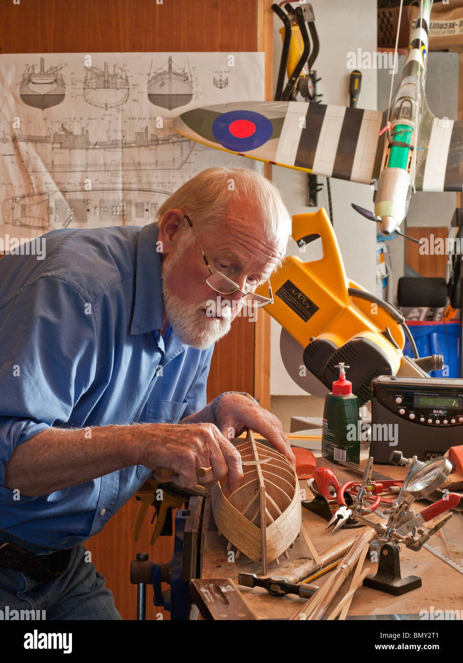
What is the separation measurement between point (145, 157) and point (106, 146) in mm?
197

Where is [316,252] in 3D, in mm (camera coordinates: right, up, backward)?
(482, 448, -3184)

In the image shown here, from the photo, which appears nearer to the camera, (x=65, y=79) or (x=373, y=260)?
(x=65, y=79)

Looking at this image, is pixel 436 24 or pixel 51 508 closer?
pixel 51 508

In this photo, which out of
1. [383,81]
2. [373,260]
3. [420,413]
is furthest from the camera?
[383,81]

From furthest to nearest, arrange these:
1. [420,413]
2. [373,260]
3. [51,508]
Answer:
1. [373,260]
2. [420,413]
3. [51,508]

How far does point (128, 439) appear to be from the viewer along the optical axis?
1024 mm

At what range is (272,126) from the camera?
2627 mm

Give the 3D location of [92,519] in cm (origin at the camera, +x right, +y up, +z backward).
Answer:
(-32, -43, -128)

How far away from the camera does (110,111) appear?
273cm

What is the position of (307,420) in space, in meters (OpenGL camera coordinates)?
(0.31, -0.36, -2.31)

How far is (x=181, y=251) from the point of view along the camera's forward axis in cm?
132

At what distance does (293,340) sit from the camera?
2.05 m

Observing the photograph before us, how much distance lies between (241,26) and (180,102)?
0.45 m

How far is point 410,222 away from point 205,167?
2066 millimetres

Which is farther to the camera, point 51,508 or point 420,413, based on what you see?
point 420,413

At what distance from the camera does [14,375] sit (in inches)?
38.1

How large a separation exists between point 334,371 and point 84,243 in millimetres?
924

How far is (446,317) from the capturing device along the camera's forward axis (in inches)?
144

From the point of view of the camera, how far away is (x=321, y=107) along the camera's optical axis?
267 centimetres

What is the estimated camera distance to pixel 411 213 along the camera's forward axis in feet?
13.8

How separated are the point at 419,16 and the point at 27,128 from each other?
1.95 metres

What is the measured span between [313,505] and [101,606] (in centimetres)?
58
